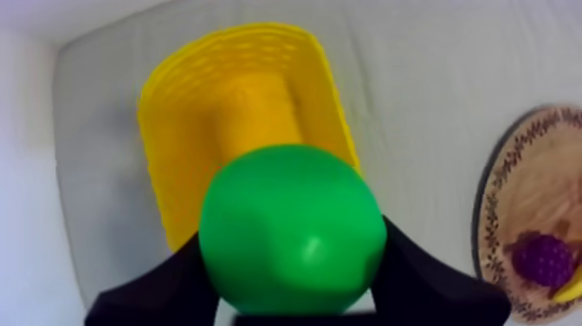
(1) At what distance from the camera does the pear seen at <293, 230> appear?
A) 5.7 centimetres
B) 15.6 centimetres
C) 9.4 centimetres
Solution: C)
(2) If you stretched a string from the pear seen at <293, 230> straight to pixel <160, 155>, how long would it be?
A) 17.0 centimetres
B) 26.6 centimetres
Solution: B)
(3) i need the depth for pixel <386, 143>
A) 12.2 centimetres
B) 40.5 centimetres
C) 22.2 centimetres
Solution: B)
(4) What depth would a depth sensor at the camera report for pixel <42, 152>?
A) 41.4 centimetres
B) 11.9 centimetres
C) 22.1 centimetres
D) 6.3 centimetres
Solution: A)
